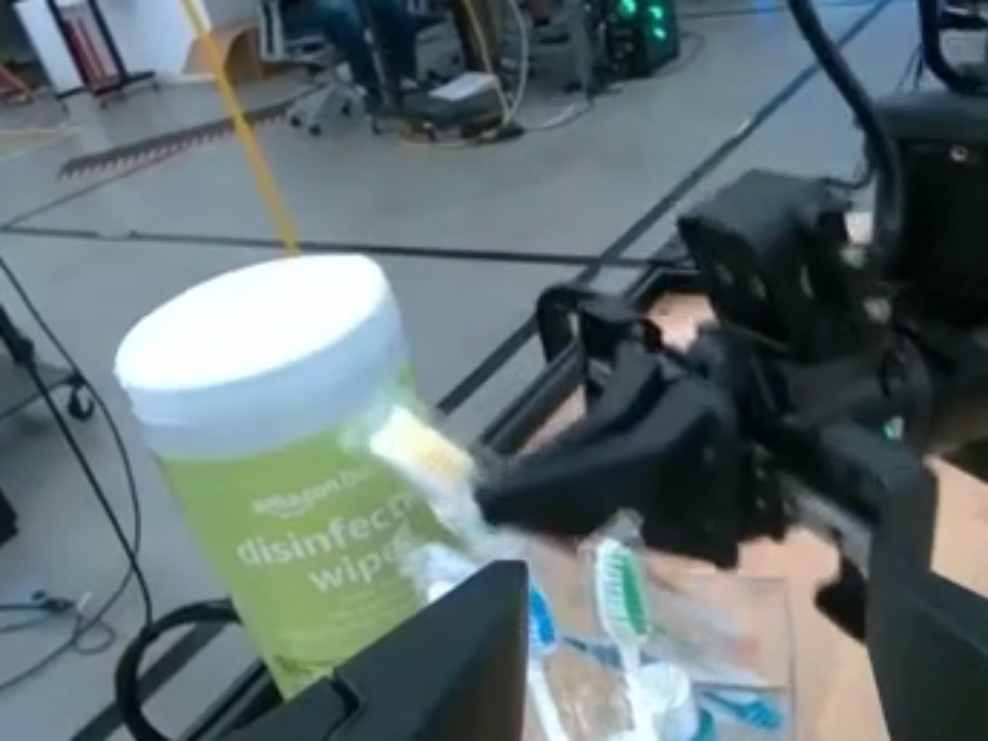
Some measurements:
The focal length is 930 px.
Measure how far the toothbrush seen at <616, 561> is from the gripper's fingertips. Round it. Approx. 16 centimeters
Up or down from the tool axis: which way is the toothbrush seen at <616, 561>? Down
